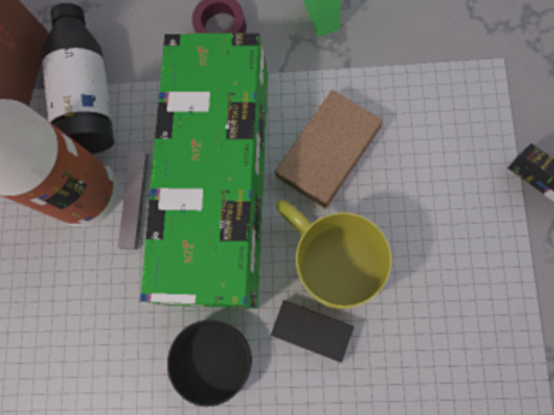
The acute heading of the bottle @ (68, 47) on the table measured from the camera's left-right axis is 78 deg.
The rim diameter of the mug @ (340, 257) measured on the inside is 0.07 meters.
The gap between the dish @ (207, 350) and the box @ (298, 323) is 0.02 meters.
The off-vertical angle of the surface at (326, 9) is 0 deg.
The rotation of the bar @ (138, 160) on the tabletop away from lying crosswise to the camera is 86 deg.
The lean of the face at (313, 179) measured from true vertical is 90 deg.
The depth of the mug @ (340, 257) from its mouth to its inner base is 0.06 meters.
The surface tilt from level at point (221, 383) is 0 deg.
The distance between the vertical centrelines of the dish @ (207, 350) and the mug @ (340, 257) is 0.13 meters.
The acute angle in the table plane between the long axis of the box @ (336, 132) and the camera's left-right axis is 55 deg.
